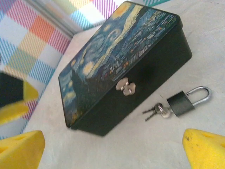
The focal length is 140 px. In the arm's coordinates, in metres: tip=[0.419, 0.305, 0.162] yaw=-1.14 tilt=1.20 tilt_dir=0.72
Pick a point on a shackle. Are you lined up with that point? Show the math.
Shackle: at (202, 93)
Where the gripper would land if lowered straight down: (178, 162)
Gap right in the picture ≈ 0.061 m
Gap up in the picture ≈ 0.084 m
Picture right, in the arm's axes = (cos(yaw), sin(yaw)) = (cos(-1.14), sin(-1.14)) = (0.418, -0.909)
Picture up, in the arm's axes = (-sin(yaw), cos(yaw)) = (0.909, 0.418)
Move = gap right × picture right + gap up × picture up = 0.061 × (0.418, -0.909) + 0.084 × (0.909, 0.418) = (0.102, -0.020) m
Goal = tip + move = (0.419, 0.305) + (0.102, -0.020) = (0.521, 0.285) m
Length of the move = √(0.102² + (-0.020)²) = 0.104 m
Lined up (within 0.02 m)? 0.104 ≥ 0.02, so no
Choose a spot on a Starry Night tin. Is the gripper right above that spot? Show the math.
Starry Night tin: at (116, 59)
Where the gripper would land if lowered straight down: (178, 162)
Gap right in the picture ≈ -0.032 m
Gap up in the picture ≈ 0.142 m
Picture right, in the arm's axes = (cos(yaw), sin(yaw)) = (cos(-1.14), sin(-1.14)) = (0.418, -0.909)
Picture up, in the arm's axes = (-sin(yaw), cos(yaw)) = (0.909, 0.418)
Move = gap right × picture right + gap up × picture up = -0.032 × (0.418, -0.909) + 0.142 × (0.909, 0.418) = (0.116, 0.088) m
Goal = tip + move = (0.419, 0.305) + (0.116, 0.088) = (0.535, 0.393) m
Length of the move = √(0.116² + 0.088²) = 0.146 m
Lined up (within 0.02 m)? 0.146 ≥ 0.02, so no
